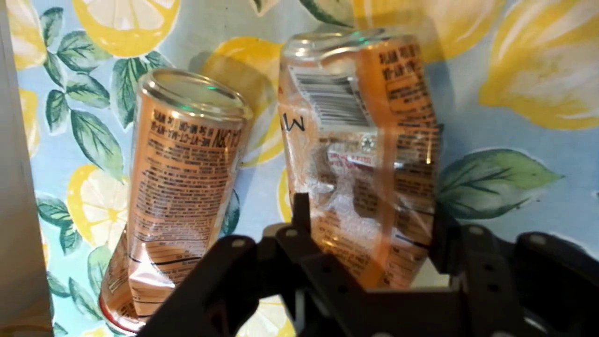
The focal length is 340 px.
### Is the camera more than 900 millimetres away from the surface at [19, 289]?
yes

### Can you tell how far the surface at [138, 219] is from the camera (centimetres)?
around 17.7 centimetres

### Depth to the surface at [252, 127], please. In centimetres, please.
around 20.3 centimetres

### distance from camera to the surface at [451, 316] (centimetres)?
around 8.6 centimetres

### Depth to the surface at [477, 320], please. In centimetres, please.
around 7.5 centimetres

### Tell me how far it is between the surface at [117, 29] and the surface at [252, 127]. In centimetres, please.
around 10.4 centimetres

